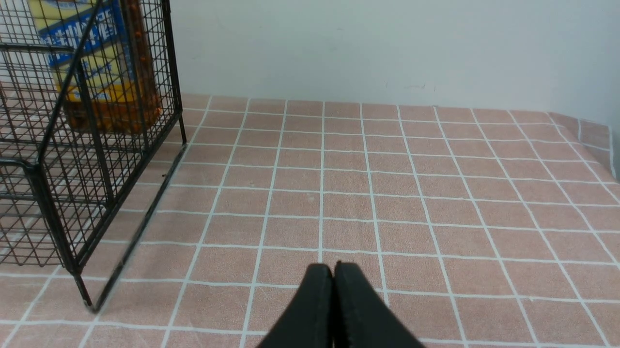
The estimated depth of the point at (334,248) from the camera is 43 cm.
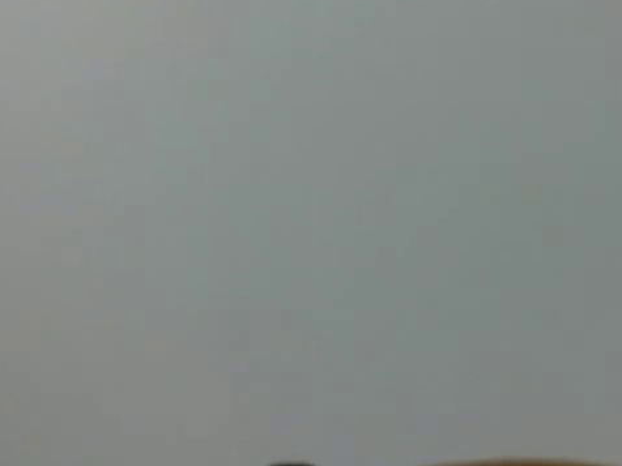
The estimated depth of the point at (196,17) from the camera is 50 cm.
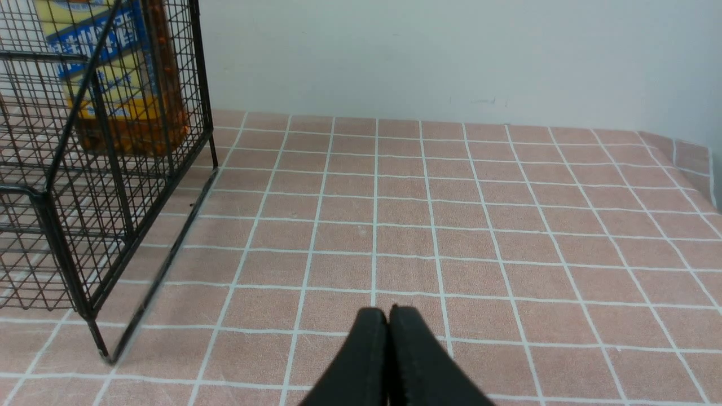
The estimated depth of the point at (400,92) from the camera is 68 cm.
